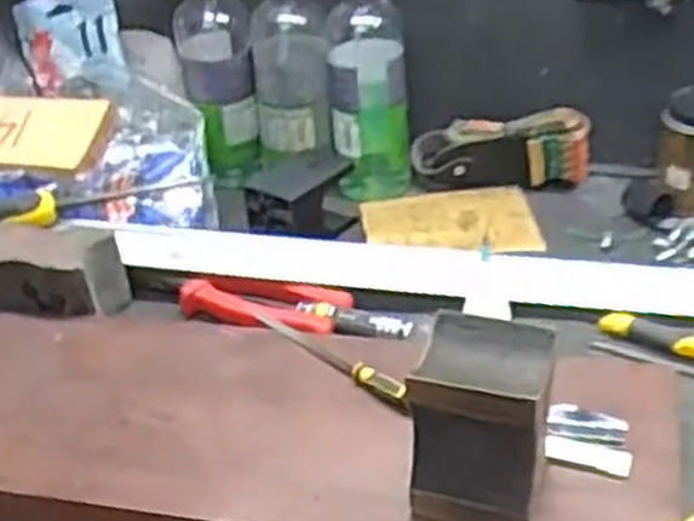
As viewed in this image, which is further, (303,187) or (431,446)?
(303,187)

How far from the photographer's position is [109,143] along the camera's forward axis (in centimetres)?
83.3

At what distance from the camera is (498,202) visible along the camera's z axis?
0.826m

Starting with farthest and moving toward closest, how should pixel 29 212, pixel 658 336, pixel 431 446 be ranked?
pixel 29 212 → pixel 658 336 → pixel 431 446

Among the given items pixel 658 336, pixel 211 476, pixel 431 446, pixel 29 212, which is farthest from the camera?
pixel 29 212

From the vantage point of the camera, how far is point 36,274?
68.9 centimetres

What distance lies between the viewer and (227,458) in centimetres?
55.1

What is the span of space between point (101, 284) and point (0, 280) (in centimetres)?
7.3

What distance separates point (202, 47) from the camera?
2.770 feet

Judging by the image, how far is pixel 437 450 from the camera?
482 mm

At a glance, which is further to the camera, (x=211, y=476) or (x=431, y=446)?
(x=211, y=476)

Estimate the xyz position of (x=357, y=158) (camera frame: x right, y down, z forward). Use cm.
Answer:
(0.9, -8.8, 82.8)

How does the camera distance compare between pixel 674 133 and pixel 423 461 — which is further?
pixel 674 133

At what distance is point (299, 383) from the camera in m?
0.594

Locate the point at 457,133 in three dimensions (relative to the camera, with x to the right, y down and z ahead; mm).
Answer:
(97, -111, 843)

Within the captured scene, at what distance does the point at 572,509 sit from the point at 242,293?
301 mm

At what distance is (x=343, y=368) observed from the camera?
1.964 ft

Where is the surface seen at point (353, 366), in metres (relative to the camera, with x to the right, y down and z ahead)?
(0.004, 0.067, 0.598)

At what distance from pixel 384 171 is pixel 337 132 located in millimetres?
54

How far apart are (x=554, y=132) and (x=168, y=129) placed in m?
0.333

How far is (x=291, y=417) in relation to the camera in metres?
0.569

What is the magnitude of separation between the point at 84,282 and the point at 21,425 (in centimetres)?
12.6

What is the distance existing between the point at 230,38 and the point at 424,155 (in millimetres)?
202
